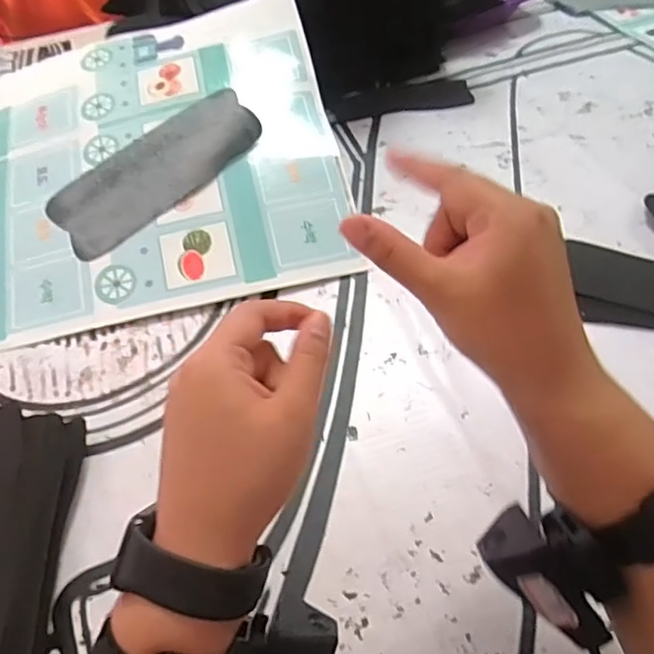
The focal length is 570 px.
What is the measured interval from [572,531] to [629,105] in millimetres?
644

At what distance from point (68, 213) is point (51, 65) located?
0.25 m

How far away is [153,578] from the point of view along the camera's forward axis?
0.22 metres

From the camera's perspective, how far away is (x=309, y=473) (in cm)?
42.7

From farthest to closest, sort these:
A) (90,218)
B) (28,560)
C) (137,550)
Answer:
(90,218)
(28,560)
(137,550)

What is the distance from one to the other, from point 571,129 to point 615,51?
216mm

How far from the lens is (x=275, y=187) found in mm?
583

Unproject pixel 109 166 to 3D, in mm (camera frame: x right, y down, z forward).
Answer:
(-229, -168, 592)

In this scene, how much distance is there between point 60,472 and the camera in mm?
407

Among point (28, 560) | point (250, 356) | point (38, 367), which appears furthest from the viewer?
point (38, 367)

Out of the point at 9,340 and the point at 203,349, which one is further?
the point at 9,340

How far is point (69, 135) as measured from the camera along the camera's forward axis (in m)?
0.62

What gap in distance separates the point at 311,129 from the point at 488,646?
50.0 centimetres

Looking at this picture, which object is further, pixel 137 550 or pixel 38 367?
pixel 38 367

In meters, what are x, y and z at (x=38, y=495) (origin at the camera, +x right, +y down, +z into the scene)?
(-0.197, 0.115, 0.383)

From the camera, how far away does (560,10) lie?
90.9cm

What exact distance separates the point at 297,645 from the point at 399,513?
16.8 cm

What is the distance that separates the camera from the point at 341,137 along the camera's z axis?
0.71 metres

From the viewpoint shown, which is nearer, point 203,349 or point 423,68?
point 203,349

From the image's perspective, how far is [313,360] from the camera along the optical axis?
0.26 metres

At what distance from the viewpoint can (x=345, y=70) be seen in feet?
2.58

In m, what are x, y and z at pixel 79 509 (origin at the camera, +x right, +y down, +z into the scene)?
(-0.185, 0.136, 0.418)

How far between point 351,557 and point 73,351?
12.31 inches
